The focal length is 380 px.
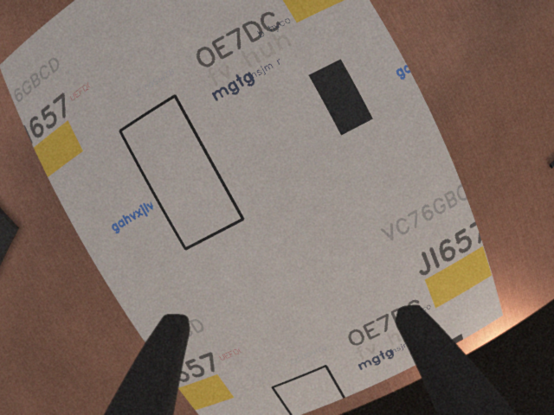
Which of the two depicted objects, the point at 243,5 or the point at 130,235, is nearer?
the point at 243,5

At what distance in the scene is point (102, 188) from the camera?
7.75 inches

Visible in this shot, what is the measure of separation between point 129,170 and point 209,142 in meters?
0.048

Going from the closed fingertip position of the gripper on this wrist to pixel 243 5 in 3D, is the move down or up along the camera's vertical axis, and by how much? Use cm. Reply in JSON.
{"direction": "up", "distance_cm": 13.4}

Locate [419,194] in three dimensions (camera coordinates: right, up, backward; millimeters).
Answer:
(77, 7, -194)

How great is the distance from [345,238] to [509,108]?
4.85 inches

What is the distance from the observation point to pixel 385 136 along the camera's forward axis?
18.9 cm

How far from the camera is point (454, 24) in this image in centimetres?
17.6

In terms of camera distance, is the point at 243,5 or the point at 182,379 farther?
the point at 182,379

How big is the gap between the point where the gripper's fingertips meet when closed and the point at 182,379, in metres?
0.167

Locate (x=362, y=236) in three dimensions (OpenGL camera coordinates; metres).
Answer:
(0.046, -0.016, -0.199)

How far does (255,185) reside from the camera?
195 millimetres

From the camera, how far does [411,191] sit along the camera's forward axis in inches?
7.63

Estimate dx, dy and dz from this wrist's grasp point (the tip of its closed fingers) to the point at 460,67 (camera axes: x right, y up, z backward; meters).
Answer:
(0.097, 0.105, -0.092)

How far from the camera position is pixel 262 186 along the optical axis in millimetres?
195

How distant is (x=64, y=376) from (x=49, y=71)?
0.211 meters

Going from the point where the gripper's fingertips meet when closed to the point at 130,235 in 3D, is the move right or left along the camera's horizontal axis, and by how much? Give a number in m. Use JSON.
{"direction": "left", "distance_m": 0.088}

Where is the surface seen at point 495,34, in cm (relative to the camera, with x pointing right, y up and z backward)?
(12.8, 9.9, -17.6)

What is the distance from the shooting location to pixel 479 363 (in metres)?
0.594

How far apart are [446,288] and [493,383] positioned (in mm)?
501

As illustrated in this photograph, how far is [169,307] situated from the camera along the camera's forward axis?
209mm

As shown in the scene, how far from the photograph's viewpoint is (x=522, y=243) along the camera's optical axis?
19.8 cm

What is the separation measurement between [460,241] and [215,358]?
6.34 inches

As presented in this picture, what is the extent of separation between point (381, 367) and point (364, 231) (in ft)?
0.294
